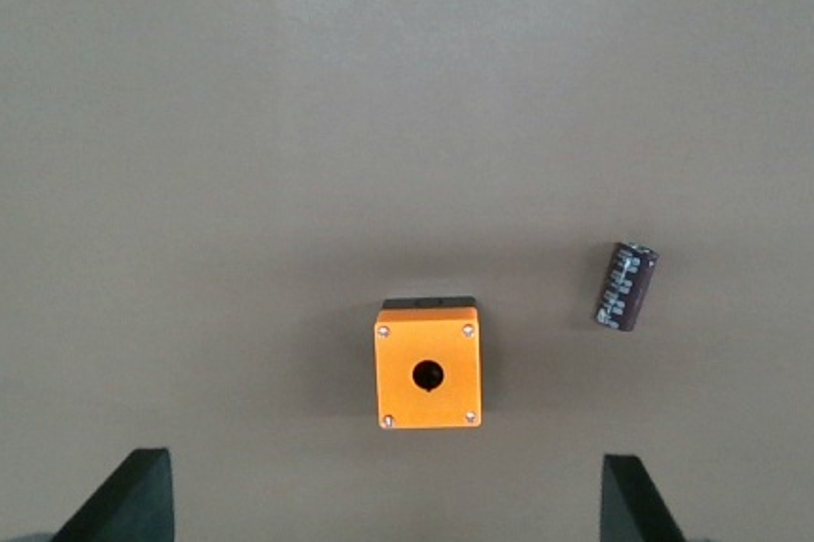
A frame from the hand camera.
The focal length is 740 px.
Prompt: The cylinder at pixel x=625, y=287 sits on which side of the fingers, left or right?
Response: right

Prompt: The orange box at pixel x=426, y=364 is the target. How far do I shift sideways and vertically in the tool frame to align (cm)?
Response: 0.3 cm to the right, 9.3 cm down

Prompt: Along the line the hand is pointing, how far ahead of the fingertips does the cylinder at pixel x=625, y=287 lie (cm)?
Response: 37.0 cm

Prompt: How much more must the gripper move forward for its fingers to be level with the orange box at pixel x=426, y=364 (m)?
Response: 0.347 m

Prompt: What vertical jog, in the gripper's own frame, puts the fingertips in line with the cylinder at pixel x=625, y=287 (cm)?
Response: 4.3 cm down

